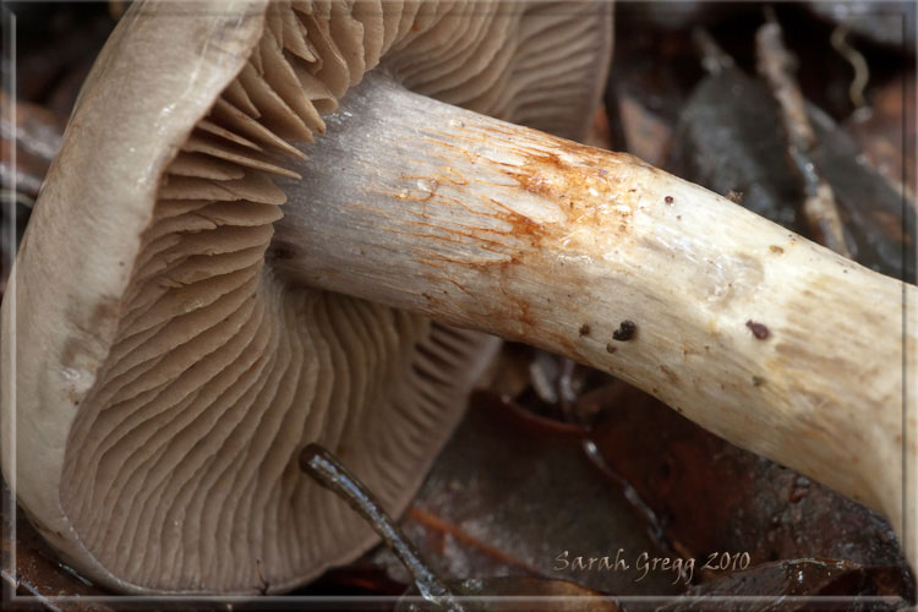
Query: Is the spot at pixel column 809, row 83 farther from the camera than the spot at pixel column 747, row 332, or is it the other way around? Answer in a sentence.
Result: That would be the spot at pixel column 809, row 83.
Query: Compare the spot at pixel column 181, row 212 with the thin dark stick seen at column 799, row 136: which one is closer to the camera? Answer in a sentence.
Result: That's the spot at pixel column 181, row 212.
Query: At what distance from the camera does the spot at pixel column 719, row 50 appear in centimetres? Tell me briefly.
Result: 17.3cm or so.
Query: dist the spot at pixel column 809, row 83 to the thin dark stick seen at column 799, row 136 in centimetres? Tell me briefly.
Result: About 2.2cm apart.
